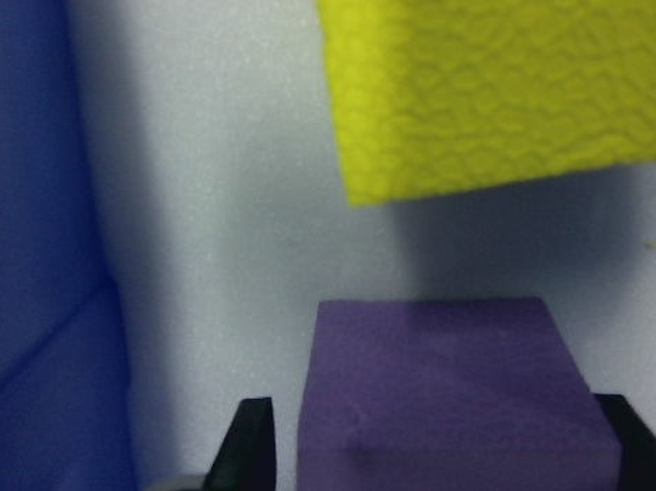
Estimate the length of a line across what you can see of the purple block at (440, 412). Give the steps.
True size ≈ 6.0 cm
Endpoints: (301, 412), (602, 412)
Apparent size = 602 − 301 = 301 px
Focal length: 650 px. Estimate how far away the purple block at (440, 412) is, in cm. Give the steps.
Depth = focal length × true size ÷ apparent size = 650 × 6.0 ÷ 301 = 13.0 cm
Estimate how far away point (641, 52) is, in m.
0.093
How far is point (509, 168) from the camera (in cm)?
9.7
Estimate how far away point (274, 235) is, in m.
0.167
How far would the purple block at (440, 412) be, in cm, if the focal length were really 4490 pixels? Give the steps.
Depth = focal length × true size ÷ apparent size = 4490 × 6.0 ÷ 301 = 89.5 cm
